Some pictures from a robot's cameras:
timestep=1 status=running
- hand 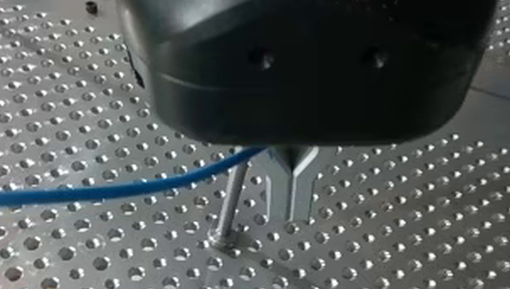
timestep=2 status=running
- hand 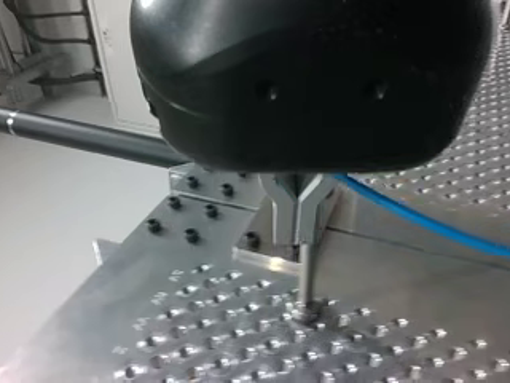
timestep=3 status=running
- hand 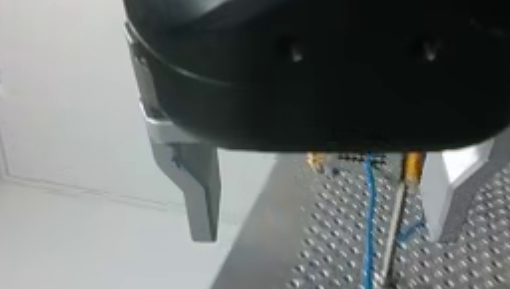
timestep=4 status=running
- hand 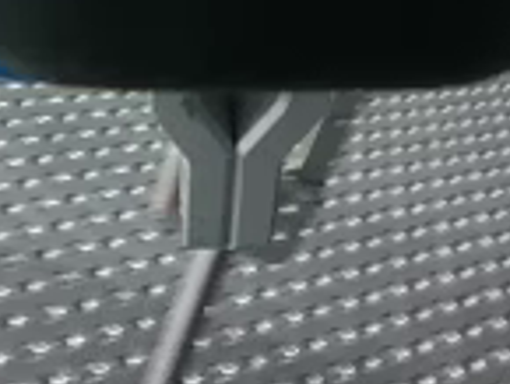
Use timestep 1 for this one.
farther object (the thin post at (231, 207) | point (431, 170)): point (431, 170)
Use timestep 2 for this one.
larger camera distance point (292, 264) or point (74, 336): point (292, 264)
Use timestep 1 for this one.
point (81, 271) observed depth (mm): 277
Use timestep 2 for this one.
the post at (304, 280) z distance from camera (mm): 257
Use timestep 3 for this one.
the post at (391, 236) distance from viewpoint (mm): 469
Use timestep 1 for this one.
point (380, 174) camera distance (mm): 365
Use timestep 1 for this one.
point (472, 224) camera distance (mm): 349
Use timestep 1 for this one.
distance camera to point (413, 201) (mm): 354
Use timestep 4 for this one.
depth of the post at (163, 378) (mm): 251
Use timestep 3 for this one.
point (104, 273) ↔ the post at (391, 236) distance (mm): 1219
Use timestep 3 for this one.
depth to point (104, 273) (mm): 1553
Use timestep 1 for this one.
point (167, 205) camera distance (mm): 315
